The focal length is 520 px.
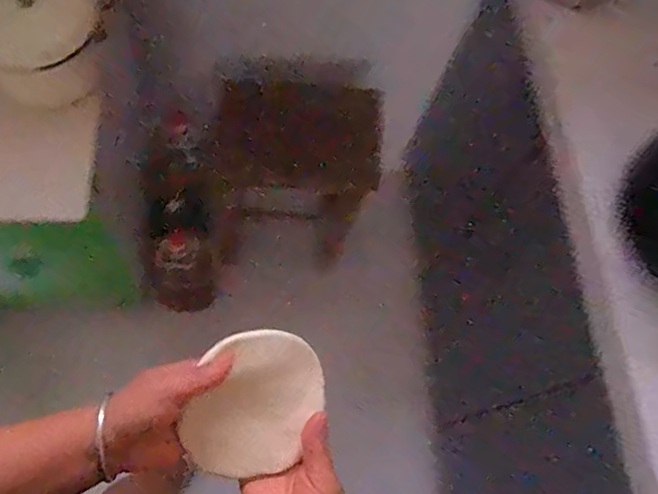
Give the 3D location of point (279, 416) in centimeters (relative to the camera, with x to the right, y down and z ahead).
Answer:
(-4.7, 14.2, 42.0)

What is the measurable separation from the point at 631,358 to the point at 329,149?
0.669 metres

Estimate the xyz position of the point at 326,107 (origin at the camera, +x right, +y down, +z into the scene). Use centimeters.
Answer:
(-3.2, -29.4, 120.2)

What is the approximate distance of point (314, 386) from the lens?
0.428m

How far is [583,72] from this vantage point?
3.237 feet

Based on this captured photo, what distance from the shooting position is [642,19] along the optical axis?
0.973 m

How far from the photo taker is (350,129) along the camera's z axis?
121.9 centimetres

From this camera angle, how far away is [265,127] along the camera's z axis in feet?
3.770

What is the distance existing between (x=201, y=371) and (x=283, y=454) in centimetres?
11.2

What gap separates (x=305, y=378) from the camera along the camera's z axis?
425 millimetres

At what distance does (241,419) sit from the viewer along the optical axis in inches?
16.08

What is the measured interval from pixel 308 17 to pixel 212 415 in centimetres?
94.6

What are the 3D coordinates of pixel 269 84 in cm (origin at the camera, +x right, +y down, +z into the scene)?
(-14.9, -33.6, 114.2)

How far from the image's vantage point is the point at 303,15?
3.704 ft

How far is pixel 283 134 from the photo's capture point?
1.155 metres
